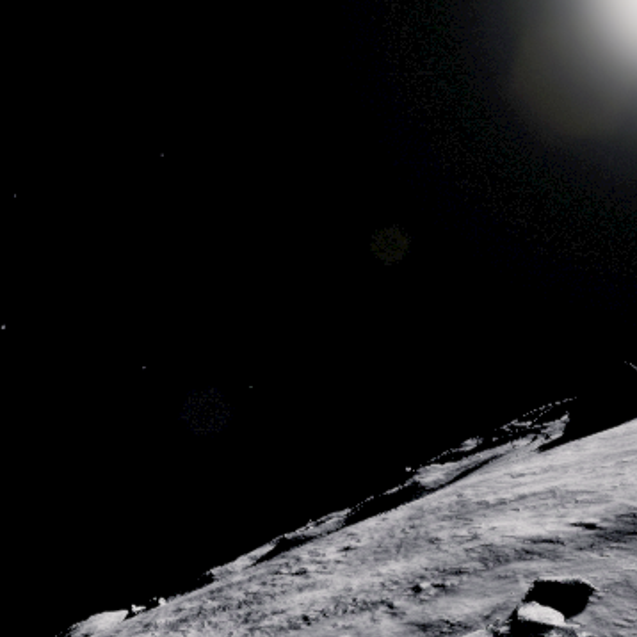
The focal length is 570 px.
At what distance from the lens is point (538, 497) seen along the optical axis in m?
24.5

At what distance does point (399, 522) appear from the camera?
102 feet

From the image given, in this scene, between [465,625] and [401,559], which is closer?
[465,625]

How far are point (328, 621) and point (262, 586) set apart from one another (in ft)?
35.2

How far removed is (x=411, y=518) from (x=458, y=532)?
26.0ft

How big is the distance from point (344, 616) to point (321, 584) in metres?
6.40

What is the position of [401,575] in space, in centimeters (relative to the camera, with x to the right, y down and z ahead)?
(278, 874, 1930)

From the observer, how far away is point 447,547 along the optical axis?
21.2 meters

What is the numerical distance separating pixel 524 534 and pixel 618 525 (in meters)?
3.03

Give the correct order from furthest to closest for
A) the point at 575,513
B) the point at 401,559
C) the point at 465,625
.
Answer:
the point at 401,559 → the point at 575,513 → the point at 465,625

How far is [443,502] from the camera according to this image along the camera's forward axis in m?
33.4

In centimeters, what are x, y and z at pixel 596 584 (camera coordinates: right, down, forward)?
(633, 609, 1306)

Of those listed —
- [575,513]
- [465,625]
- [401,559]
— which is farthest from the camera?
[401,559]

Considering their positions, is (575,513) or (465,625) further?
(575,513)

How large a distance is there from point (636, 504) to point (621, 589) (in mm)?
6995

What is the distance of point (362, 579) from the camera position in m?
21.1

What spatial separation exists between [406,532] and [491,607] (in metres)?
14.1

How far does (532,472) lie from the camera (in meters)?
36.4

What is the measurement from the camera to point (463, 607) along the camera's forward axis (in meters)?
14.0

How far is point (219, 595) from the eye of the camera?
2828 centimetres

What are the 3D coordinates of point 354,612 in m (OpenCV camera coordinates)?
(1.05, 8.63, 16.63)

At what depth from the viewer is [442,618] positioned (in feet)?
44.7
